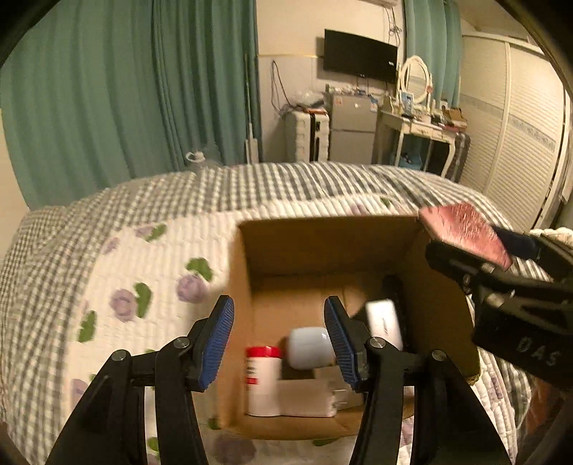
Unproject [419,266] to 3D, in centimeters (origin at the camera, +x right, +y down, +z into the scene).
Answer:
(17.5, 2.6, 23.1)

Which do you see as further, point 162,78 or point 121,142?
point 162,78

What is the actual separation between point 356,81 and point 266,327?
7.168 ft

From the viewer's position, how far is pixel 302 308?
0.264 metres

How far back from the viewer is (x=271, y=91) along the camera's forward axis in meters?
1.616

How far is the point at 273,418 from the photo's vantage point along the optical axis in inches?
6.40

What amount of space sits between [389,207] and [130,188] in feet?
1.854

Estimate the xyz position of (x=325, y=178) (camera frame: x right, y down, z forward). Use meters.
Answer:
(0.101, -0.141, 0.445)

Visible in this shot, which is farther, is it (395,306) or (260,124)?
(260,124)

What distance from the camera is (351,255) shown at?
262 mm

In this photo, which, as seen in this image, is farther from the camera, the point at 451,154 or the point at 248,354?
the point at 451,154

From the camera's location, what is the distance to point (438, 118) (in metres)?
1.448

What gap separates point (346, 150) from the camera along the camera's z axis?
1.654 metres

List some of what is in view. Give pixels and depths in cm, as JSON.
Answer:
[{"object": "white charger block", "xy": [304, 397], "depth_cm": 16.9}, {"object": "pale blue earbud case", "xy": [307, 349], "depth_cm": 21.3}, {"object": "red cap", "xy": [264, 352], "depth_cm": 20.2}]

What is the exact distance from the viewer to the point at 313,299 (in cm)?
27.0

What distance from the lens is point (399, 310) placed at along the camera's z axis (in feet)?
0.738

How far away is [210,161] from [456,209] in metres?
1.543

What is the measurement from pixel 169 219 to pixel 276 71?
1.860 m
